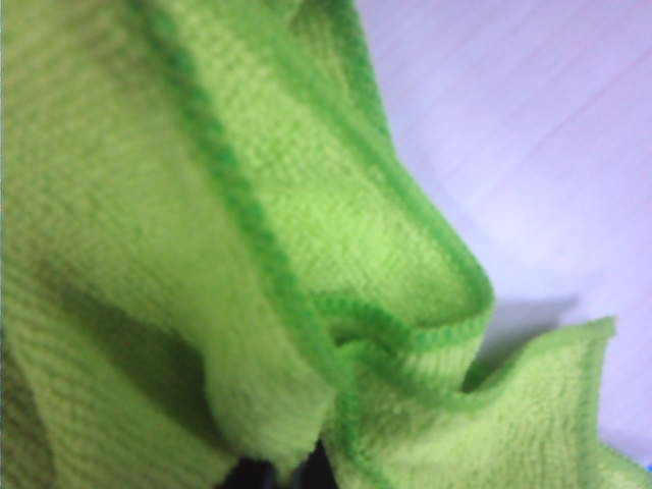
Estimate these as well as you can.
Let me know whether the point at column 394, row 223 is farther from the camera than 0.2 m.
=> Nope.
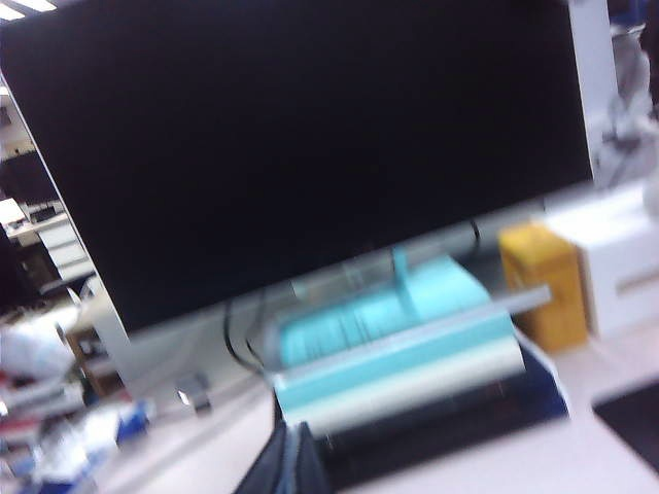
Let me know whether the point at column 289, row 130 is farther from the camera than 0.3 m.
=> Yep.
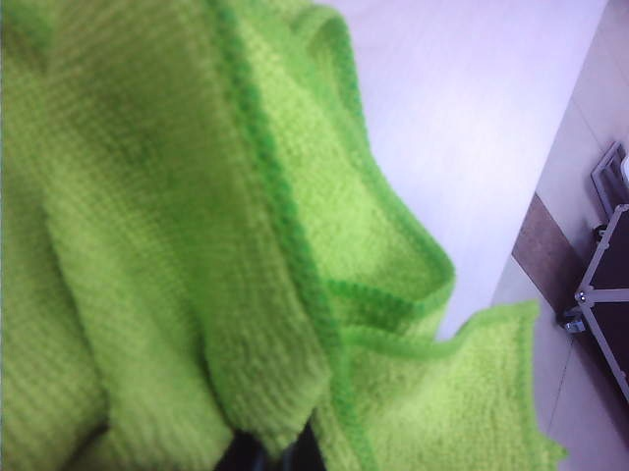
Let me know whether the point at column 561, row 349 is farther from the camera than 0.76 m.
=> Yep.
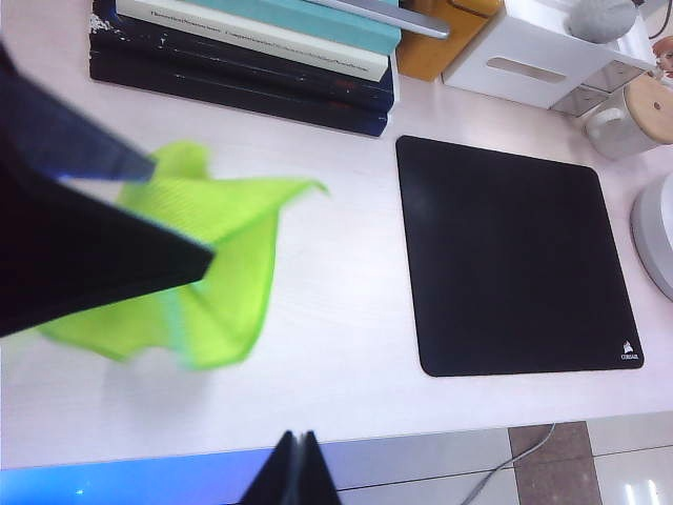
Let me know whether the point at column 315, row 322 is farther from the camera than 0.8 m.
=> Nope.
